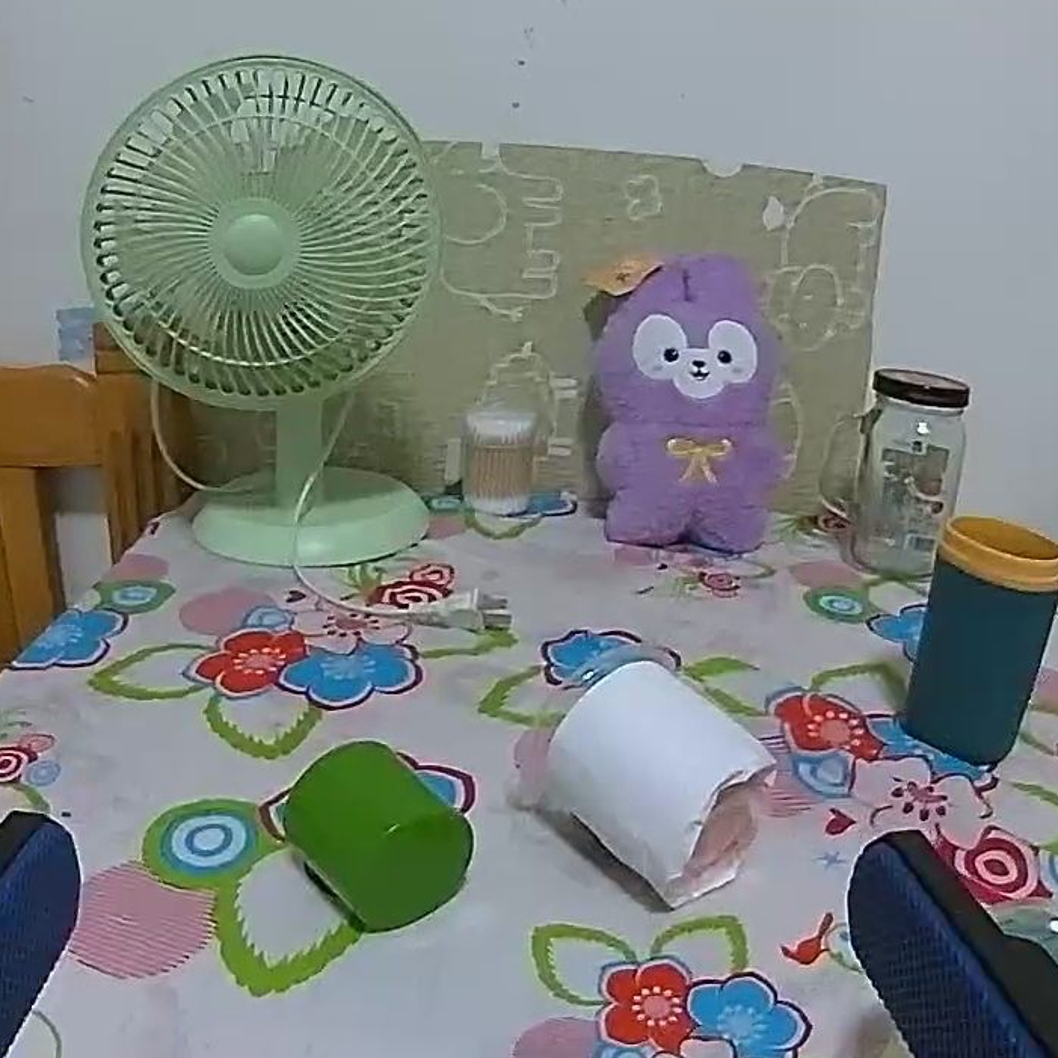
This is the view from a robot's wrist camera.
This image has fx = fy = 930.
Estimate, in the real 3D scene, the distance from the white-wrapped cup near 654,765 to the green cup near 369,826. Tell me briefly. -> About 3.9 in.
Does the green cup near 369,826 surpass 2 in in width? -> yes
